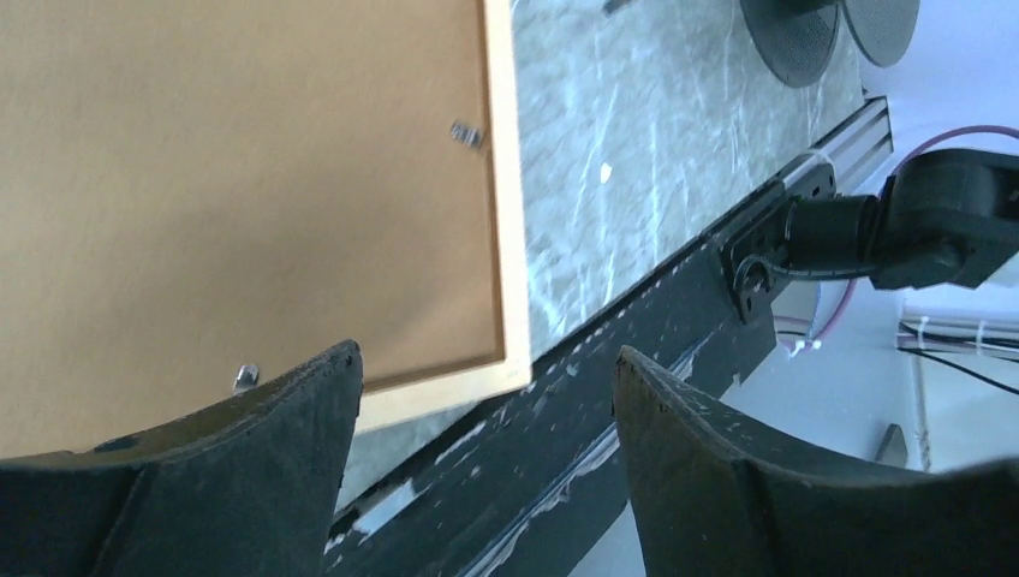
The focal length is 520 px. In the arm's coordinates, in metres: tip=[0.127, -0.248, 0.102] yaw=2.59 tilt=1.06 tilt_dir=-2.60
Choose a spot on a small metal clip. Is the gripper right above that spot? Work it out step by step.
Small metal clip: at (465, 132)
Where the gripper would land: (366, 333)
Error right in the picture ≈ 0.044 m
Error up in the picture ≈ 0.089 m
Picture right, in the arm's axes = (cos(yaw), sin(yaw)) = (cos(2.59), sin(2.59)) = (-0.852, 0.524)
Picture up, in the arm's axes = (-sin(yaw), cos(yaw)) = (-0.524, -0.852)
Move = error right × picture right + error up × picture up = 0.044 × (-0.852, 0.524) + 0.089 × (-0.524, -0.852) = (-0.084, -0.053) m
New position = tip + move = (0.127, -0.248) + (-0.084, -0.053) = (0.043, -0.301) m
Length of the move = √((-0.084)² + (-0.053)²) = 0.099 m
Lined up (within 0.02 m)? 0.099 ≥ 0.02, so no
